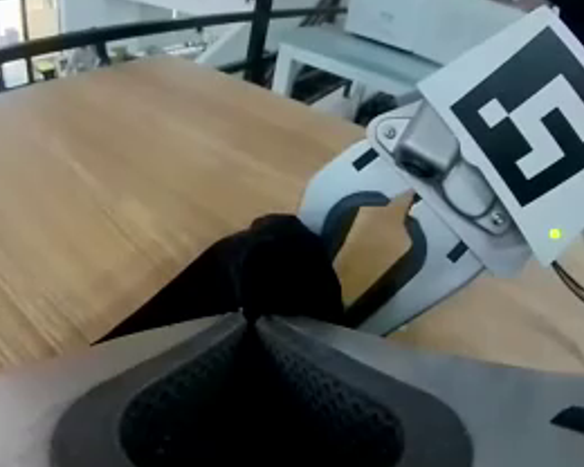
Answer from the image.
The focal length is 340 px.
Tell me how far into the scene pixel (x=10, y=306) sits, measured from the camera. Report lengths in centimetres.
Looks like 19.0 centimetres.
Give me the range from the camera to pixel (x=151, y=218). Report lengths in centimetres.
Pixel (x=151, y=218) sits about 28.2 centimetres away.
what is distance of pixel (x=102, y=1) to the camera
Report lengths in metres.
Its depth is about 5.247 metres.
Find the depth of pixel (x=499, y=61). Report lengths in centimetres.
Close to 11.3 centimetres.
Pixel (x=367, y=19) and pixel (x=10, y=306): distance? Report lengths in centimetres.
Somewhere around 127.2 centimetres.
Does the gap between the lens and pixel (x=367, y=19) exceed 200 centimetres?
no
